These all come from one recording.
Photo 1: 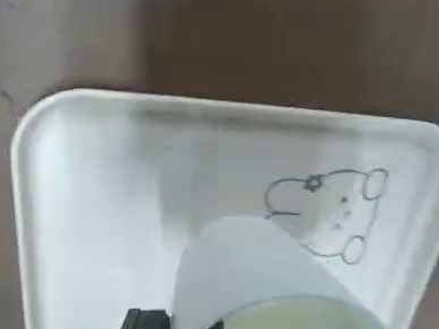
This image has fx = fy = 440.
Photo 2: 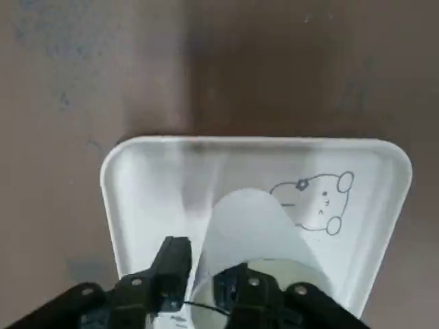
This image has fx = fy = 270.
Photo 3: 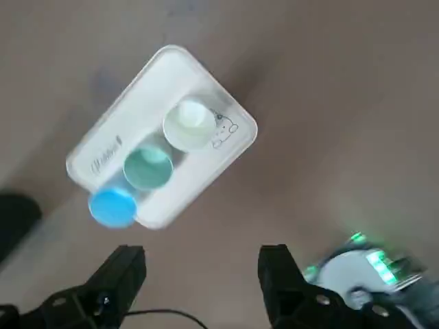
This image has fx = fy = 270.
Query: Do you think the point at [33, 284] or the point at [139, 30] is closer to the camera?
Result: point at [139, 30]
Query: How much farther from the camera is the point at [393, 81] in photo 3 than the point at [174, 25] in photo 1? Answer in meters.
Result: 0.280
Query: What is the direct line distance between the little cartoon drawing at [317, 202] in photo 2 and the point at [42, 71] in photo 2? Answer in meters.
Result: 0.209
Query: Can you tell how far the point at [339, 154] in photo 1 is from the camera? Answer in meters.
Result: 0.220
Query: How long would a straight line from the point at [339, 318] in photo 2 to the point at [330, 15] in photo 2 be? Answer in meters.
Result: 0.155
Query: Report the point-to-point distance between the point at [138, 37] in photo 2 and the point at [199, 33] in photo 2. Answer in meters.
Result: 0.036
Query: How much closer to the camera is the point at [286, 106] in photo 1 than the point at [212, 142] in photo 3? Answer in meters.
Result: 0.278
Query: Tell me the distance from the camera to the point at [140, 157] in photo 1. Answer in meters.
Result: 0.209
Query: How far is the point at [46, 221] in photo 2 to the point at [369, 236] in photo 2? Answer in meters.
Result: 0.265
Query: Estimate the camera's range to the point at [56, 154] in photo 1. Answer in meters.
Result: 0.202
